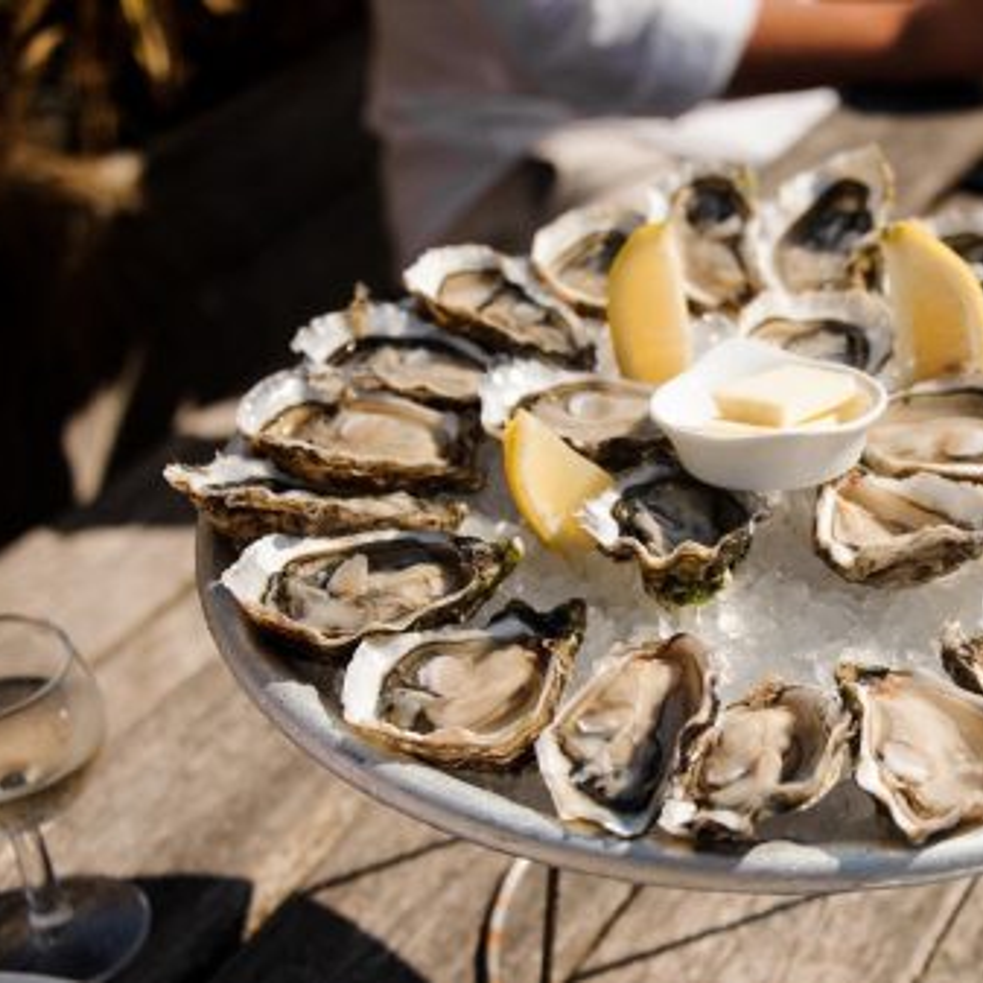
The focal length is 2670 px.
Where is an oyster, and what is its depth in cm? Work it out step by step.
Location: (296, 506)
Endpoints: (164, 479), (459, 523)
Span in pixels = sqrt((459 - 164)^2 + (523 - 479)^2) = 298 px
Actual span: about 9.9 cm
Distance = focal length * actual span / span in pixels = 2670 * 9.9 / 298 = 88.7 cm
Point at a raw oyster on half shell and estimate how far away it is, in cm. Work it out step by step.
Location: (465, 684)
Endpoints: (342, 716), (576, 654)
Span in pixels = sqrt((576 - 342)^2 + (716 - 654)^2) = 242 px
Actual span: about 7.6 cm
Distance = focal length * actual span / span in pixels = 2670 * 7.6 / 242 = 83.9 cm
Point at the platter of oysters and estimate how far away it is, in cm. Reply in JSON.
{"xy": [771, 596], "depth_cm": 87.8}
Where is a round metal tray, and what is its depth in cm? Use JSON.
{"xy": [791, 844], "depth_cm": 77.5}
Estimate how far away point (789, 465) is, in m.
0.874
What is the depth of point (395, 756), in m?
0.796
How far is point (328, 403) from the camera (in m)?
0.943
